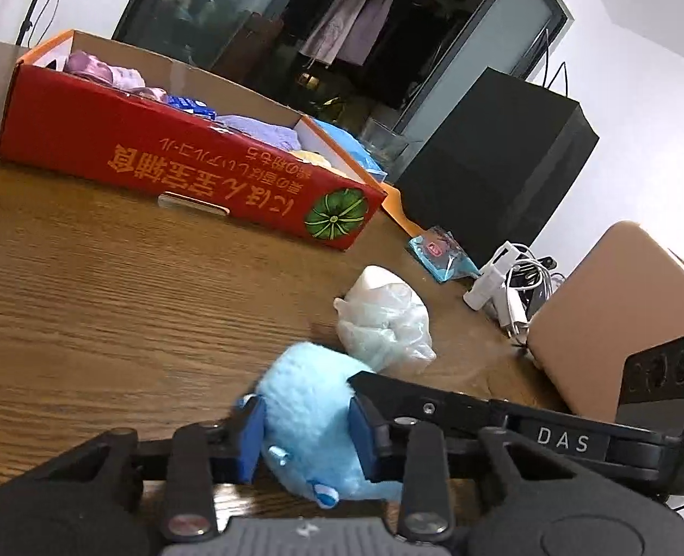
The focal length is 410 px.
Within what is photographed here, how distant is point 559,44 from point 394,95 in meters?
1.483

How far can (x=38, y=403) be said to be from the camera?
11.4 cm

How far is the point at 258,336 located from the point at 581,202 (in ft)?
8.936

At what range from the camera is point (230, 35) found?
1.716 metres

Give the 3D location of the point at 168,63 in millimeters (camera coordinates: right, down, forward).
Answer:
(-192, -251, 391)

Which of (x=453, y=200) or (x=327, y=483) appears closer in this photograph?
(x=327, y=483)

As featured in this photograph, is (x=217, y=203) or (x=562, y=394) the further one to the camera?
(x=562, y=394)

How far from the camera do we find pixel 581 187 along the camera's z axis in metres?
2.336

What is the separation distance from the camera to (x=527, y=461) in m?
0.085

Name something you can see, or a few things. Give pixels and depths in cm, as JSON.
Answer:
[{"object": "brown wooden desk", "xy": [39, 297], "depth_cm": 14.8}]

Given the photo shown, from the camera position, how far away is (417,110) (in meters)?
2.360

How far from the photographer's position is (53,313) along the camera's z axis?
0.148 meters

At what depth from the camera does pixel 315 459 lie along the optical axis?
13.5cm

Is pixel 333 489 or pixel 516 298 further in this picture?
pixel 516 298

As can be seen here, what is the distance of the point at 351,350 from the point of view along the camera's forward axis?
0.770 feet

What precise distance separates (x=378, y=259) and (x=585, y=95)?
2.921 meters

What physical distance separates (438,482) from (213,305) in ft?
0.576

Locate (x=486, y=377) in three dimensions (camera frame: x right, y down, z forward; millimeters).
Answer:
(141, 93, 367)
